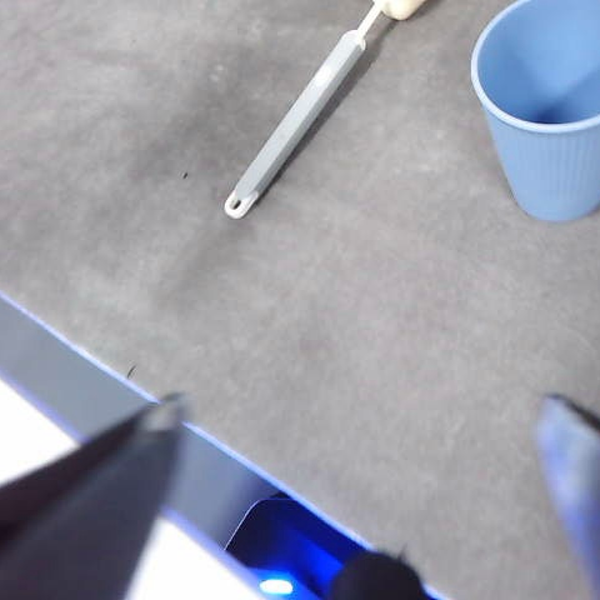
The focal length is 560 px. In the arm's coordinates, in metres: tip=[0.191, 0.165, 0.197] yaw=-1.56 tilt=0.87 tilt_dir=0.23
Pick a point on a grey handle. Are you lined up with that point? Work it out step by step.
Grey handle: pixel (348, 50)
Where the gripper would land if it went straight down: (454, 504)
Error right in the picture ~ -0.054 m
Error up in the picture ~ 0.312 m
Picture right, in the arm's axes = (cos(yaw), sin(yaw)) = (cos(-1.56), sin(-1.56)) = (0.011, -1.000)
Picture up, in the arm's axes = (-sin(yaw), cos(yaw)) = (1.000, 0.011)
Move = error right * picture right + error up * picture up = -0.054 * (0.011, -1.000) + 0.312 * (1.000, 0.011) = (0.311, 0.057) m
Target = tip + move = (0.191, 0.165) + (0.311, 0.057) = (0.502, 0.222) m
Distance to move = sqrt(0.311**2 + 0.057**2) = 0.316 m
Lined up (within 0.02 m)? 0.316 >= 0.02, so no
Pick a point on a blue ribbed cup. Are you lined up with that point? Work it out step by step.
Blue ribbed cup: pixel (564, 69)
Where the gripper would land if it went straight down: (454, 504)
Error right in the picture ~ 0.081 m
Error up in the picture ~ 0.210 m
Picture right, in the arm's axes = (cos(yaw), sin(yaw)) = (cos(-1.56), sin(-1.56)) = (0.011, -1.000)
Picture up, in the arm's axes = (-sin(yaw), cos(yaw)) = (1.000, 0.011)
Move = error right * picture right + error up * picture up = 0.081 * (0.011, -1.000) + 0.210 * (1.000, 0.011) = (0.211, -0.079) m
Target = tip + move = (0.191, 0.165) + (0.211, -0.079) = (0.402, 0.086) m
Distance to move = sqrt(0.211**2 + (-0.079)**2) = 0.225 m
Lined up (within 0.02 m)? 0.225 >= 0.02, so no
